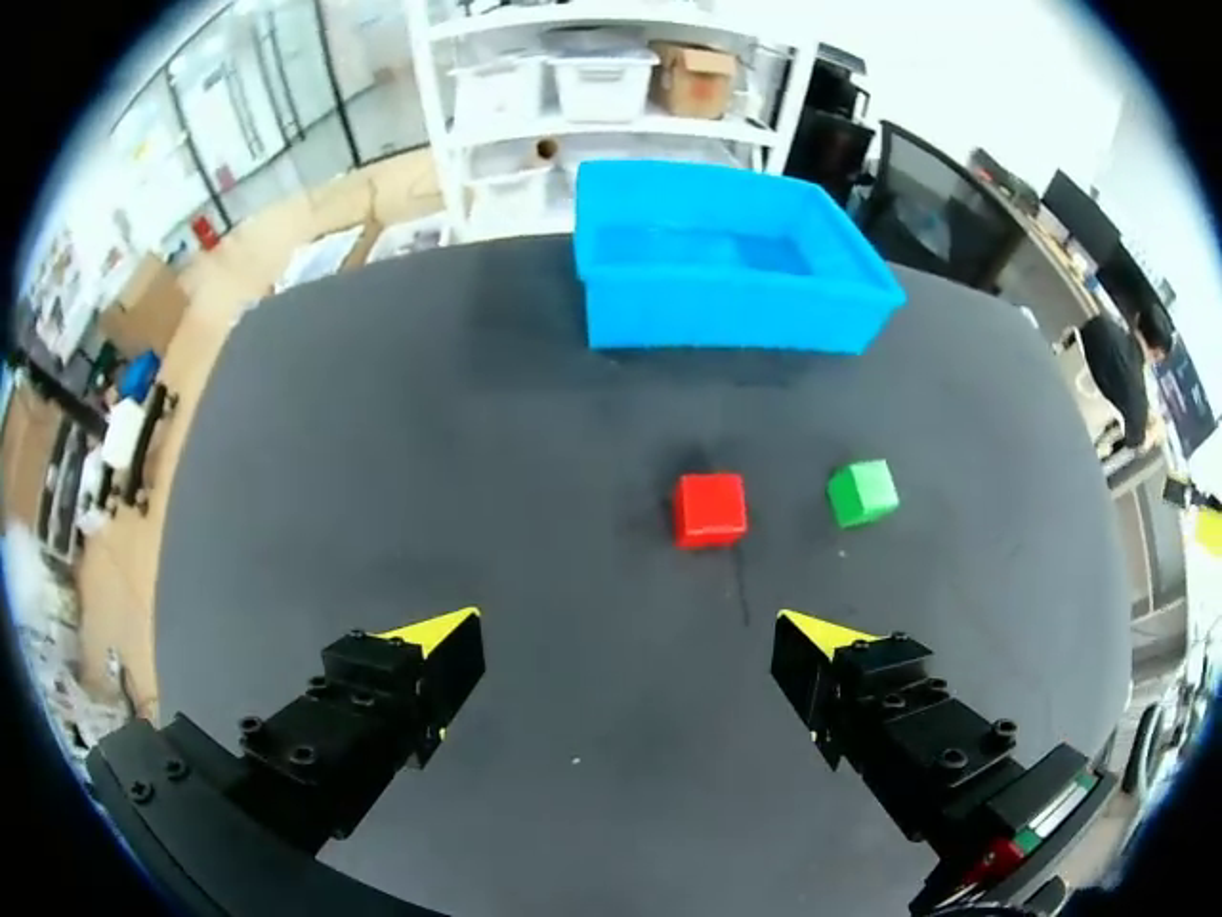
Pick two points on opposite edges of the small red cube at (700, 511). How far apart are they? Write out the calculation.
Actual size ≈ 3.5 cm
Edge pixels: (674, 511), (745, 511)
Size in the image = 745 − 674 = 71 px
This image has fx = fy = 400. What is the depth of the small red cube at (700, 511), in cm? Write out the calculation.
Depth = focal length × actual size / size in the image = 400 × 3.5 / 71 = 19.7 cm
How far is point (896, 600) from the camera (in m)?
0.203
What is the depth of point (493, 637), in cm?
18.6
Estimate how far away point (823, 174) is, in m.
1.135
